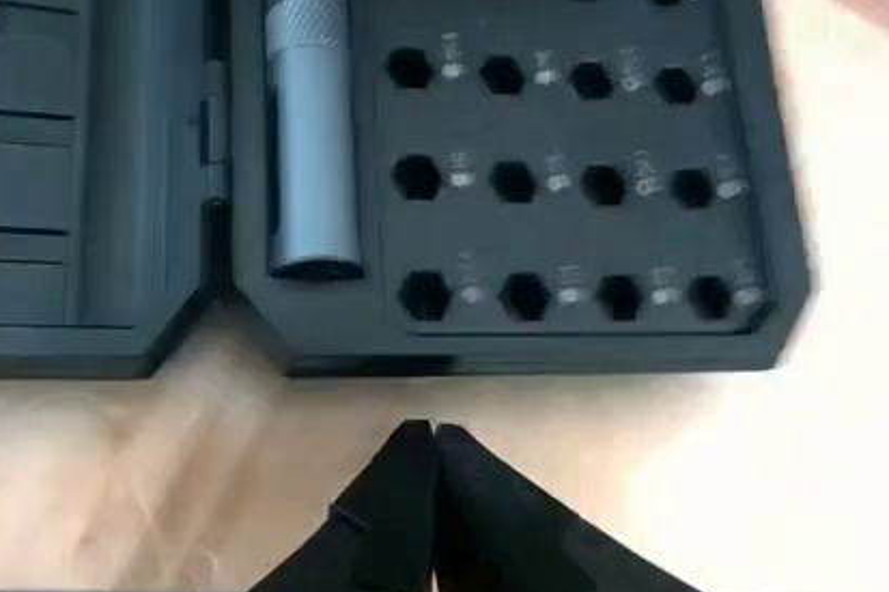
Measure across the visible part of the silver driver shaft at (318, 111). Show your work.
Physical size ~ 1.0 cm
Edges: (276, 113), (349, 111)
Size in the image = sqrt((349 - 276)**2 + (113 - 111)**2) = 73 px
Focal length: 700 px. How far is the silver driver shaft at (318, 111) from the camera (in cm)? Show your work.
Distance = focal length * physical size / size in the image = 700 * 1.0 / 73 = 9.6 cm
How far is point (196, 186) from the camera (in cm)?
9.8
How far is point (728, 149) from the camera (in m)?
0.113
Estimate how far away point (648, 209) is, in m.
0.108
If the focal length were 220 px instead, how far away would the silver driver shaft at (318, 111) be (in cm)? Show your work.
Distance = focal length * physical size / size in the image = 220 * 1.0 / 73 = 3.0 cm
